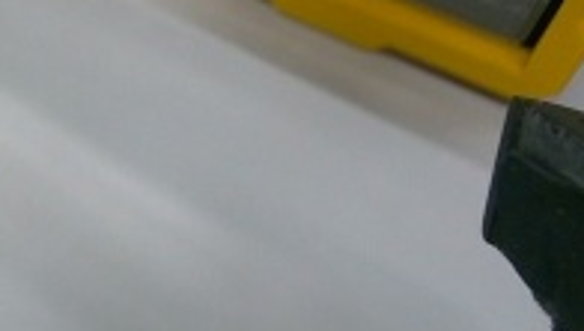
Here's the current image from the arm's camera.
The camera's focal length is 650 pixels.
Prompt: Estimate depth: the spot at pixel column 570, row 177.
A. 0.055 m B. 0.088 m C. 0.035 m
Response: B.

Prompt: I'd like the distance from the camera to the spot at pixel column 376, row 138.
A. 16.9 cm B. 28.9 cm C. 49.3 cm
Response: B.

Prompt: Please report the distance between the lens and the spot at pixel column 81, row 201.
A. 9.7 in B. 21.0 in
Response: A.

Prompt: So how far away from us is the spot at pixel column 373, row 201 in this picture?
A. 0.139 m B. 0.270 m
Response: B.

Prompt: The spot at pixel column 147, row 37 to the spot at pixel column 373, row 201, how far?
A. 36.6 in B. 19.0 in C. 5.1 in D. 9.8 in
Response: C.

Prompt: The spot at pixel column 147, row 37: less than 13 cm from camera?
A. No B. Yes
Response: A.

